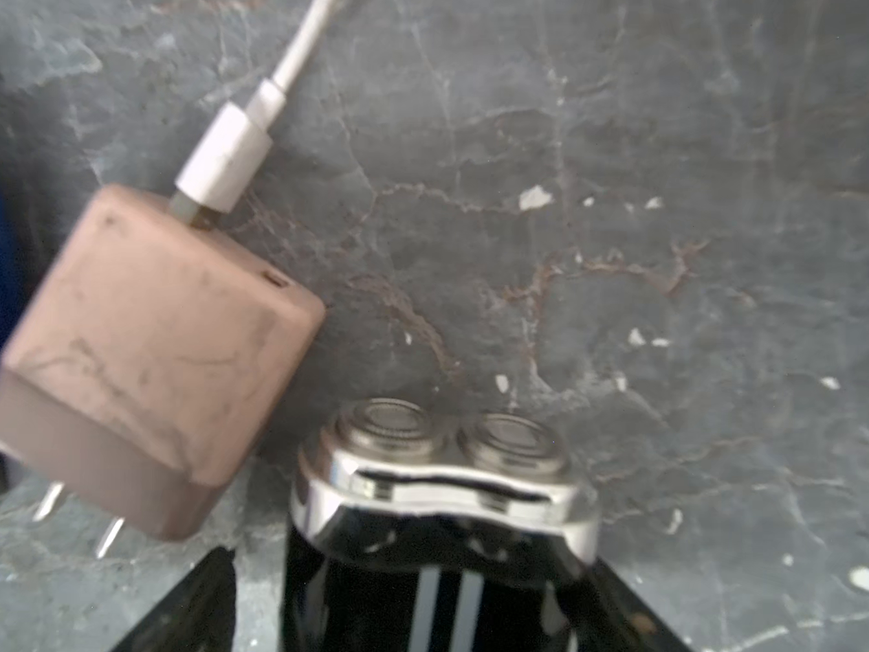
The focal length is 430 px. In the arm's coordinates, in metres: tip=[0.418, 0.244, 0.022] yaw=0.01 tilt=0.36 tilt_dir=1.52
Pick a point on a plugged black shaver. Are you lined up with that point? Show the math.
Plugged black shaver: at (436, 502)
Where the gripper would land: (411, 567)
Offset right in the image ≈ 0.003 m
Offset up in the image ≈ 0.026 m
Image right, in the arm's axes = (cos(yaw), sin(yaw)) = (cos(0.01), sin(0.01)) = (1.000, 0.010)
Image up, in the arm's axes = (-sin(yaw), cos(yaw)) = (-0.010, 1.000)
Move = offset right * image right + offset up * image up = 0.003 * (1.000, 0.010) + 0.026 * (-0.010, 1.000) = (0.003, 0.026) m
Target = tip + move = (0.418, 0.244) + (0.003, 0.026) = (0.421, 0.270) m
Distance to move = sqrt(0.003^2 + 0.026^2) = 0.026 m
Lined up (within 0.02 m)? 0.026 >= 0.02, so no
